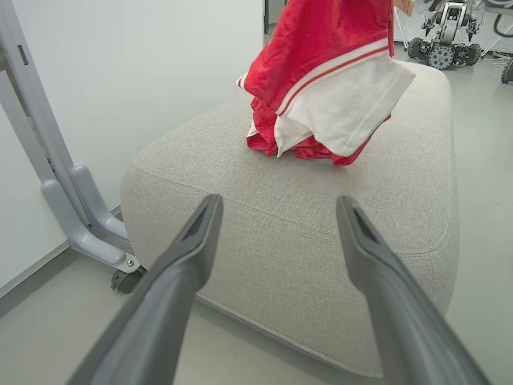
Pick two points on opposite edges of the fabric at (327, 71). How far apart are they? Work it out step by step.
Real size ≈ 16.3 cm
Opposite edges: (273, 37), (390, 112)
Apparent size = sqrt((390 - 273)^2 + (112 - 37)^2) = 139 px
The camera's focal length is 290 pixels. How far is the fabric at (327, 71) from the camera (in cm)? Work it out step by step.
Depth = focal length * real size / apparent size = 290 * 16.3 / 139 = 34.0 cm
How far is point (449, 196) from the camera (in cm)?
42.5
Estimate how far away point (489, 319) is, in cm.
61.6
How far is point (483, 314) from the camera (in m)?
0.628
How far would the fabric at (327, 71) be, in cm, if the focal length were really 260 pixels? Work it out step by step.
Depth = focal length * real size / apparent size = 260 * 16.3 / 139 = 30.5 cm
